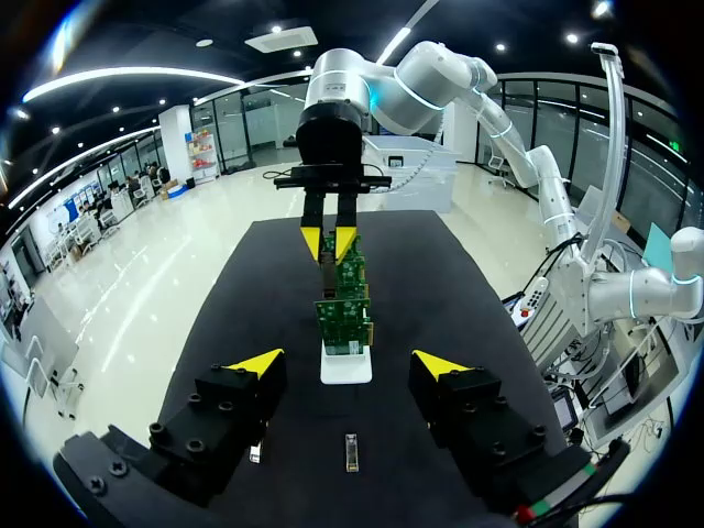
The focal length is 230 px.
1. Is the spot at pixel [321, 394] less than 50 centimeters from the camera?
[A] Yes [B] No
A
